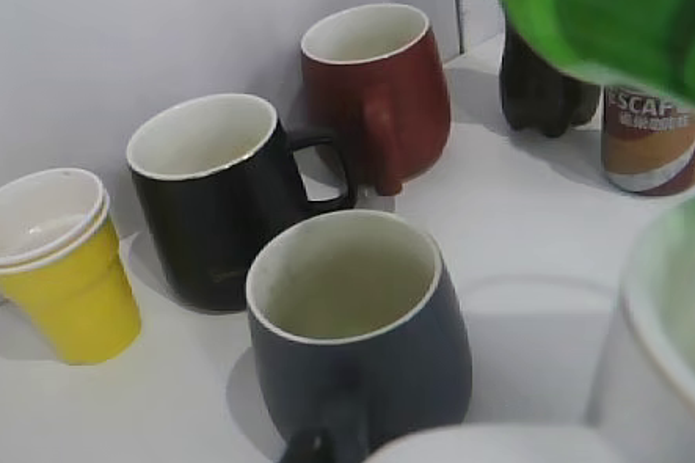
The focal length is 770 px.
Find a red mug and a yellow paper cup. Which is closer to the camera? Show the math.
Red mug: pixel (380, 90), depth ≈ 43.6 cm
Yellow paper cup: pixel (55, 261), depth ≈ 35.8 cm
Comparison: 35.8 < 43.6
Closer to the camera: yellow paper cup
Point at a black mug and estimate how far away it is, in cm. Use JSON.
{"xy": [215, 192], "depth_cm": 37.7}
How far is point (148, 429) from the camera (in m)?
0.370
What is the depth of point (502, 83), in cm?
49.6
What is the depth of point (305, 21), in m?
0.510
